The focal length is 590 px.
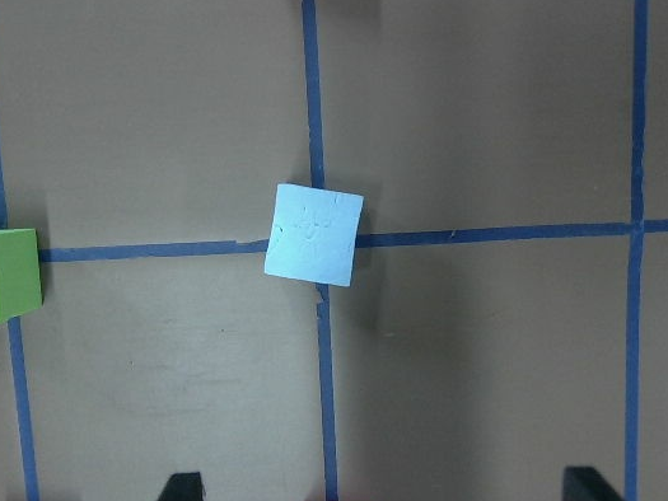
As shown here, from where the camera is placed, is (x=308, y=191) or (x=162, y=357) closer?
(x=308, y=191)

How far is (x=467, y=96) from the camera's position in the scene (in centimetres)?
43.9

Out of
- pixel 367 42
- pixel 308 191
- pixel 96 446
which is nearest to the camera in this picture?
pixel 308 191

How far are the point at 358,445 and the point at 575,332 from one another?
7.55 inches

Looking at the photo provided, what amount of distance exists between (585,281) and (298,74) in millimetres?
268

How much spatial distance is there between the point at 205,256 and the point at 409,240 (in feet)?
0.510

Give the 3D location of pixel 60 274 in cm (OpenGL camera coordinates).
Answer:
(-20.9, -1.8, -45.1)

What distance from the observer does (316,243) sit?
388mm

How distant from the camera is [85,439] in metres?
0.463

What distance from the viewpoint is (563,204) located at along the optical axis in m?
0.447

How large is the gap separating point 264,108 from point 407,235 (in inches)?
5.63

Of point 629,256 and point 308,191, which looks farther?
point 629,256

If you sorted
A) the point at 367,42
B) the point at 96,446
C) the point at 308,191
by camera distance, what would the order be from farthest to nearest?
the point at 96,446 → the point at 367,42 → the point at 308,191

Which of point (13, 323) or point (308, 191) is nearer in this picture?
point (308, 191)

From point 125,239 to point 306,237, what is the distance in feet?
0.501

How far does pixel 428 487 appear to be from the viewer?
1.534ft

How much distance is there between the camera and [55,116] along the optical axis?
0.440m

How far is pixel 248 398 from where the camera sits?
18.14 inches

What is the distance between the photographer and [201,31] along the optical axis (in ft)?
1.427

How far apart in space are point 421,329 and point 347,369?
0.065 m

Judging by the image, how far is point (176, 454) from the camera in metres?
0.465

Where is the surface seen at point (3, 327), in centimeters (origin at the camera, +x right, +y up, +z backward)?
(-25.6, -6.0, -45.5)

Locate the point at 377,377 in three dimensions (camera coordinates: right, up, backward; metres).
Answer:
(0.034, -0.099, -0.459)
